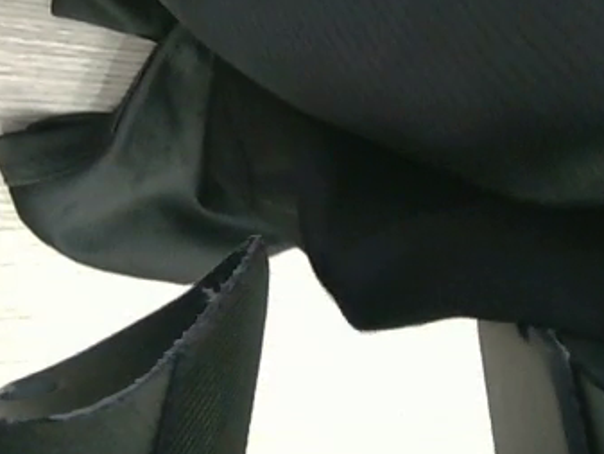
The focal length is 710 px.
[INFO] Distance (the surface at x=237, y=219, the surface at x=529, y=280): 14 centimetres
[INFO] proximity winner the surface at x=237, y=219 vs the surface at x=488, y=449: The surface at x=237, y=219
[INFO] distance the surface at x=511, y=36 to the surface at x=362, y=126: 3 centimetres
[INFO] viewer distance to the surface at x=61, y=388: 8 centimetres
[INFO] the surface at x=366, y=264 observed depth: 13 centimetres
